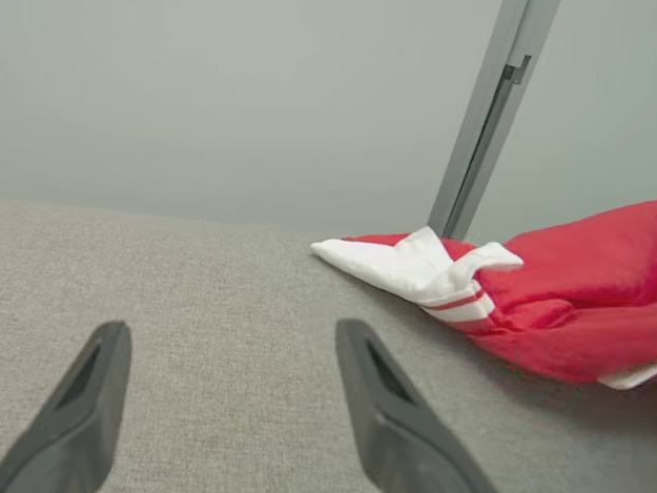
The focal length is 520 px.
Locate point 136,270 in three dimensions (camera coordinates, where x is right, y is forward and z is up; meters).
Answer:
(-0.126, 0.326, -0.016)

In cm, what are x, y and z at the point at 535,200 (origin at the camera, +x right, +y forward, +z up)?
(29.0, 79.1, 6.2)

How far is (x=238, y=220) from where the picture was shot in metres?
0.73

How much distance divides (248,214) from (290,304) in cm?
43.0

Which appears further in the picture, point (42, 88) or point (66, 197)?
point (66, 197)

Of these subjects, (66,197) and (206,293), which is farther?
(66,197)

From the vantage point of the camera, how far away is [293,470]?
208 mm

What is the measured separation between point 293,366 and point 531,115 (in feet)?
1.95

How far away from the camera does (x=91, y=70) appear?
62.2 centimetres

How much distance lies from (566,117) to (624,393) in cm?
52.4

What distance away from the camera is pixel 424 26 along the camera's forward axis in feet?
2.17

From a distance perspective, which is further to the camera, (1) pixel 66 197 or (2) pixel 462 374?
(1) pixel 66 197

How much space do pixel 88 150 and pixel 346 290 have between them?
48.0 cm

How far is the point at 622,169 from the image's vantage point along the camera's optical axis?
785 mm

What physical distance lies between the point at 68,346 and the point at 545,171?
69.6cm

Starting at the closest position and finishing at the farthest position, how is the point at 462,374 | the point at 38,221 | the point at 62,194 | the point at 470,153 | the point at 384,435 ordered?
the point at 384,435, the point at 462,374, the point at 38,221, the point at 62,194, the point at 470,153

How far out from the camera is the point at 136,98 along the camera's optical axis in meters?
0.65

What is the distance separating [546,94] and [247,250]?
20.27 inches

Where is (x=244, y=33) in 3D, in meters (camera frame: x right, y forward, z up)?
(-0.101, 0.632, 0.253)

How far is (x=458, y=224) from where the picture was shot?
79.8 centimetres

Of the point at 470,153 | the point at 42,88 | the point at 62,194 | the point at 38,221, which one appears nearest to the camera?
the point at 38,221

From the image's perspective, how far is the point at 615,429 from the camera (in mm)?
275

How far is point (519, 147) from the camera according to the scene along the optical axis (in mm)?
754
